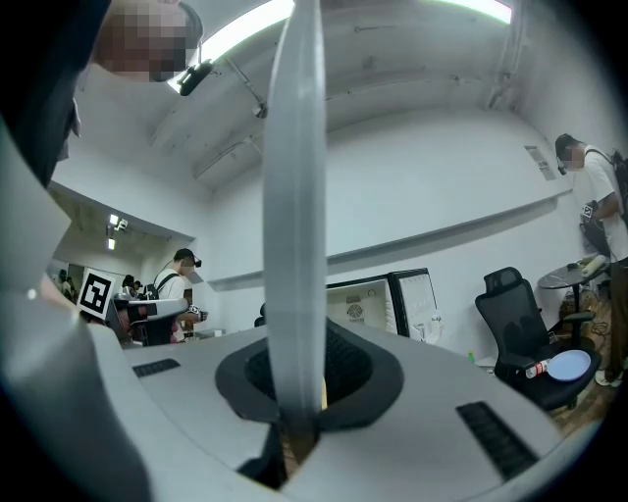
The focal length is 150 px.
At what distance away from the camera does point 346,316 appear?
2.874 ft

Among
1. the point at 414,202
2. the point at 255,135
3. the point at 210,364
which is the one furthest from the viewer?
the point at 255,135

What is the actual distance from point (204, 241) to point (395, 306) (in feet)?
8.772

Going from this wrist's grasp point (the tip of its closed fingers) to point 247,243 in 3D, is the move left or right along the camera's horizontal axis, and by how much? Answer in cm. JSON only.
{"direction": "left", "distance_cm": 82.4}

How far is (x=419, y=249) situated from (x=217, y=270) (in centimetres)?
244.0

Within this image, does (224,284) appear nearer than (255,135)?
No

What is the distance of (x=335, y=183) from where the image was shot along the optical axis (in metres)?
1.457

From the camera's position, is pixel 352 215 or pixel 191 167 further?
pixel 191 167

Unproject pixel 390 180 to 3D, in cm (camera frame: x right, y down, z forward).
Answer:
(70.5, -62.3, 123.9)

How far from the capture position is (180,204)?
1847mm

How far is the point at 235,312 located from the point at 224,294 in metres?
0.337

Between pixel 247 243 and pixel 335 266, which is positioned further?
pixel 247 243

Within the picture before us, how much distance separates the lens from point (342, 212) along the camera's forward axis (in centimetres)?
135.2

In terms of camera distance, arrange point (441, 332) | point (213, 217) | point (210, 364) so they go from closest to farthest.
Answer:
point (210, 364) < point (441, 332) < point (213, 217)

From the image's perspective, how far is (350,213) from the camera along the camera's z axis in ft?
4.330

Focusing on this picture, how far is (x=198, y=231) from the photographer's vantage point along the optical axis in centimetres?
206.5

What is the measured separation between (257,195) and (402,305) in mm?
2004

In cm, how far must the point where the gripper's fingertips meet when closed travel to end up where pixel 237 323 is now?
209.4

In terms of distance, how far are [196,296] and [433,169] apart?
3460 millimetres

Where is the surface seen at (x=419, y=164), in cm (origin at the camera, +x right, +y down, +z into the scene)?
(101.3, -80.6, 115.3)

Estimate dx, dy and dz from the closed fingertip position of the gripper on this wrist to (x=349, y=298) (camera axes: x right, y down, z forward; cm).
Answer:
(22.9, 27.2, 79.2)

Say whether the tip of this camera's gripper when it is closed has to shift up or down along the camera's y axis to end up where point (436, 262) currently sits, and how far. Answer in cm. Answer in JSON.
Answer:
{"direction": "down", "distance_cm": 7.4}

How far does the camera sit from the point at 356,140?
4.873ft

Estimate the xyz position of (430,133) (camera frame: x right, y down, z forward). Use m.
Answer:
(1.281, -1.261, 1.154)

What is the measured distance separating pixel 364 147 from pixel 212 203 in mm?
2658

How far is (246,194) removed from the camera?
6.564 feet

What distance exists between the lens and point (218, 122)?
4.842 ft
